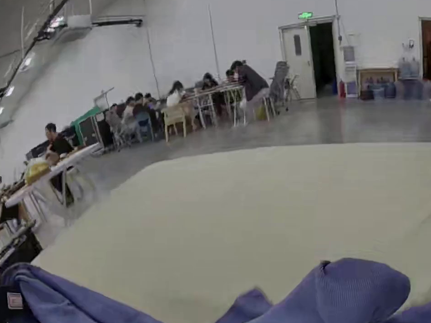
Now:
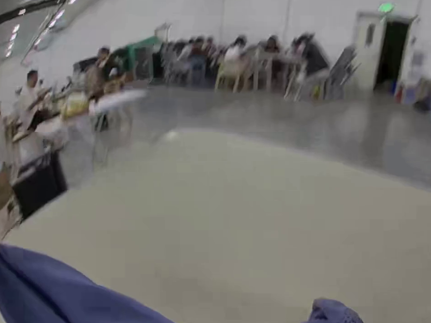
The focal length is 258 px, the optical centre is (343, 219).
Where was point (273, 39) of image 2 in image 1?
[208, 77]
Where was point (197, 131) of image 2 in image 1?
[155, 165]
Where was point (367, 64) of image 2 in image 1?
[303, 73]
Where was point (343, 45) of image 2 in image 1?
[274, 61]
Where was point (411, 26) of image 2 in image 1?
[334, 25]
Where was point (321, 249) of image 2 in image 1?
[287, 210]
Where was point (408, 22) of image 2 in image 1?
[329, 22]
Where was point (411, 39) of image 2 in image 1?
[338, 37]
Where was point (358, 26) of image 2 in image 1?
[284, 40]
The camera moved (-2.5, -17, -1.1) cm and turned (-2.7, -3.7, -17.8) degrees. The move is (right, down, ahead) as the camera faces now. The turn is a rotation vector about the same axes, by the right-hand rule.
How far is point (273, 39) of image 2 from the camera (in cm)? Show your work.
In image 1: (208, 77)
Lens distortion: too large to triangulate
Depth by eye ≈ 512.1 cm
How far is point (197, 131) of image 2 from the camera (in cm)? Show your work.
In image 1: (155, 165)
Lens distortion: too large to triangulate
Depth by eye ≈ 126.5 cm
